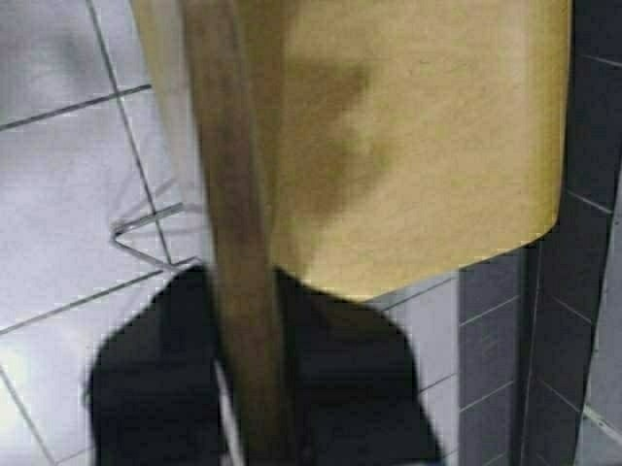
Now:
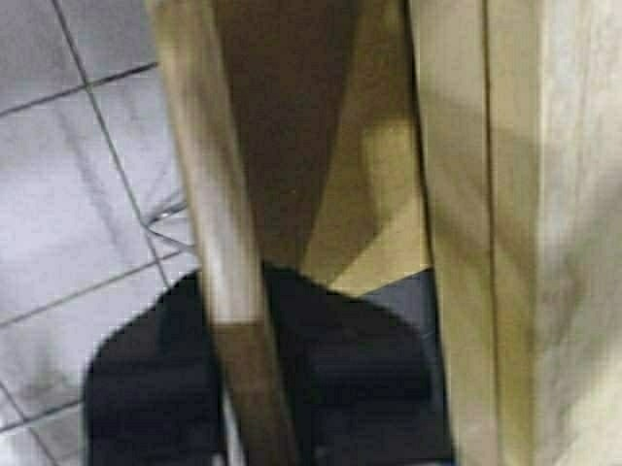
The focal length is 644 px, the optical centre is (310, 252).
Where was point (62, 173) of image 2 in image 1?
[158, 144]
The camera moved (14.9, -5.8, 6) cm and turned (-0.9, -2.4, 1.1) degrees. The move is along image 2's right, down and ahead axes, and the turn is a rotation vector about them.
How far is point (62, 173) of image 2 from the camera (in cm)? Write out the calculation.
Same point in image 1: (158, 144)
Lens distortion: small
Without the rotation = (158, 144) rotated by (0.9, 2.4, -1.1) degrees = (184, 137)
Disparity in x = 184 - 62 = 122 px
Pixels from centre = 184 - 310 = -126 px
Depth = (focal length * move right - pixels from centre * move ahead) / disparity = (644 * 14.9 - (-126) * 6) / 122 = (9595.6 - (-756)) / 122 = 10351.6 / 122 = 84.8 cm
